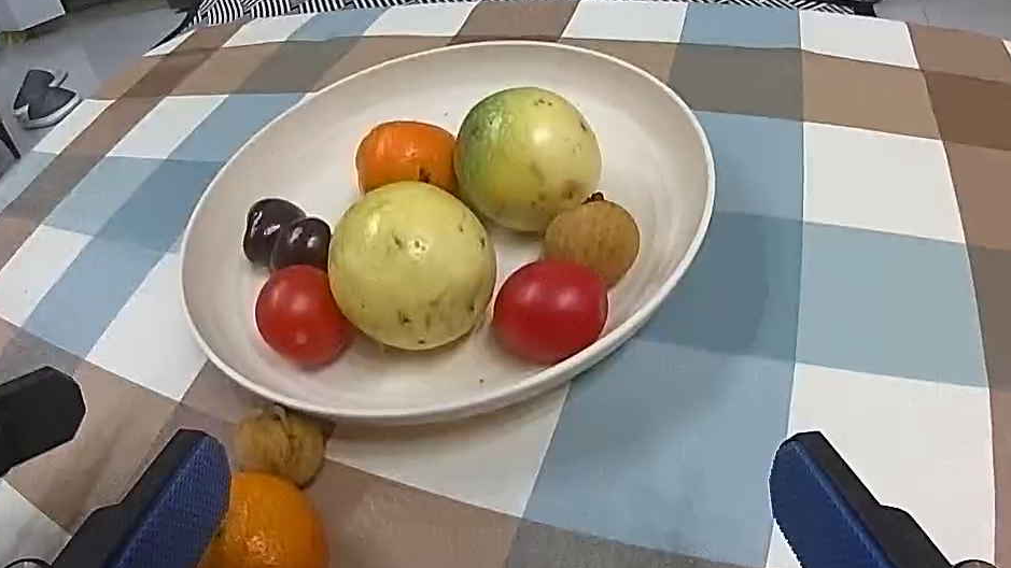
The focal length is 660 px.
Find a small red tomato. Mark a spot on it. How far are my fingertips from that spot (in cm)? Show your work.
Where the fingertips would meet: pixel (506, 439), depth ≈ 12.9 cm
Small red tomato: pixel (298, 320), depth ≈ 21.6 cm
Forward = object depth - fingertip depth = 21.6 - 12.9 = 8.7 cm
Right of the fingertips ≈ -6.9 cm
Down from the fingertips ≈ -1.5 cm
Distance = √(forward² + right² + down²) = √(8.7² + (-6.9)² + (-1.5)²) = 11.2 cm
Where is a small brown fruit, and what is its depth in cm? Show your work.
Pixel: (598, 232)
Edge pixels: (555, 217), (637, 256)
Apparent size = √((637 - 555)² + (256 - 217)²) = 91 px
True size ≈ 3.0 cm
Distance from the camera = focal length × true size / apparent size = 660 × 3.0 / 91 = 21.8 cm
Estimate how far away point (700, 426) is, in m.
0.194
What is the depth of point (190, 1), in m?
2.413
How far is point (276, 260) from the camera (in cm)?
25.7
